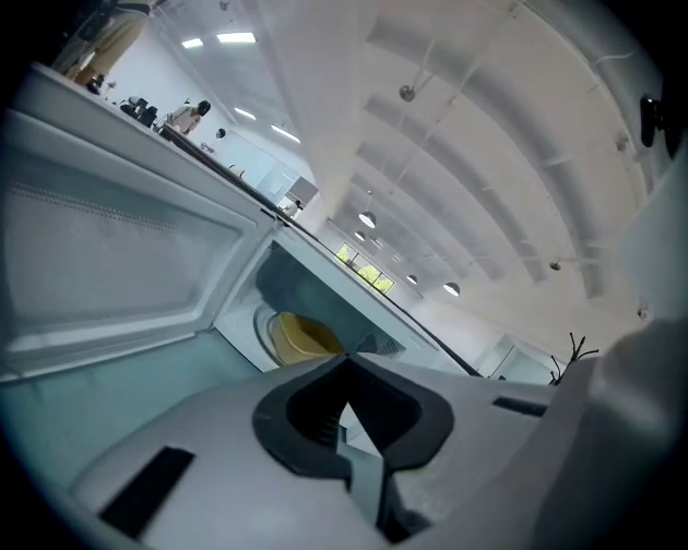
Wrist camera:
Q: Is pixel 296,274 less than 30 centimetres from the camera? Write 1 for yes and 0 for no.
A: 0
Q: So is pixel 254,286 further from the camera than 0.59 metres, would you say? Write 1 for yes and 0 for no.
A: 0
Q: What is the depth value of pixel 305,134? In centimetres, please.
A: 215.7 centimetres
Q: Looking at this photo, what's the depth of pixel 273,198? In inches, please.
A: 181.7 inches
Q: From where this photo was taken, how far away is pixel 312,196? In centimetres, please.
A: 488.2 centimetres
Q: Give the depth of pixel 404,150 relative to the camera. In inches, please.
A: 115.1 inches
